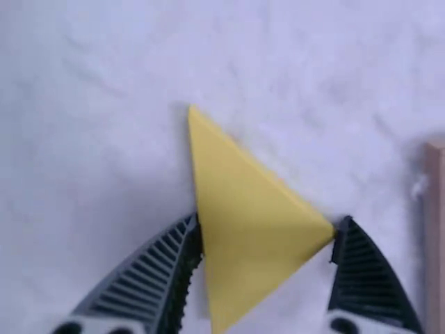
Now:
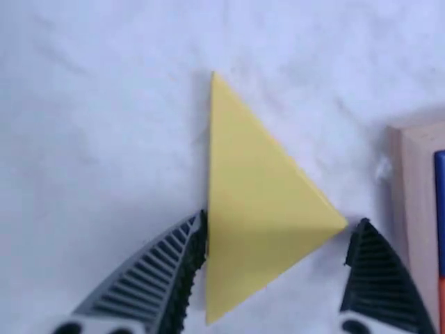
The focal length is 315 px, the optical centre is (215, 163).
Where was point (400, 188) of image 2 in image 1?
[436, 207]
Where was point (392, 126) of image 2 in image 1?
[432, 145]
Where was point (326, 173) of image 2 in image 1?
[359, 190]
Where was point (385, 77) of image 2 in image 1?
[427, 94]
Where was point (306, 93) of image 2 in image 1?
[343, 111]
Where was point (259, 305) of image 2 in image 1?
[285, 315]
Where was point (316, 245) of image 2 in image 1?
hidden
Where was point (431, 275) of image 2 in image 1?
out of view
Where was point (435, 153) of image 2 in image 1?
out of view
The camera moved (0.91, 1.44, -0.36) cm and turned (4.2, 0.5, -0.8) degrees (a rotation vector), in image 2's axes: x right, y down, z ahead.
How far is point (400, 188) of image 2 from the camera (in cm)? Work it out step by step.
In image 1: (436, 207)
Lens distortion: small
Corrected for the turn = (436, 207) rotated by (-4.2, -0.5, 0.8) degrees = (434, 234)
Parallax in y = 234 - 188 = 46 px
Pixels from centre = 234 - 163 = 71 px
Depth = (focal length * move down - pixels from centre * move ahead) / parallax = (315 * 1.44 - 71 * (-0.36)) / 46 = (453.6 - (-25.56)) / 46 = 479.16 / 46 = 10.4 cm
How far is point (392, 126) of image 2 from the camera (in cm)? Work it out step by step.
In image 1: (432, 145)
Lens distortion: small
Corrected for the turn = (432, 145) rotated by (-4.2, -0.5, 0.8) degrees = (428, 171)
Parallax in y = 171 - 126 = 45 px
Pixels from centre = 171 - 163 = 8 px
Depth = (focal length * move down - pixels from centre * move ahead) / parallax = (315 * 1.44 - 8 * (-0.36)) / 45 = (453.6 - (-2.88)) / 45 = 456.48 / 45 = 10.1 cm
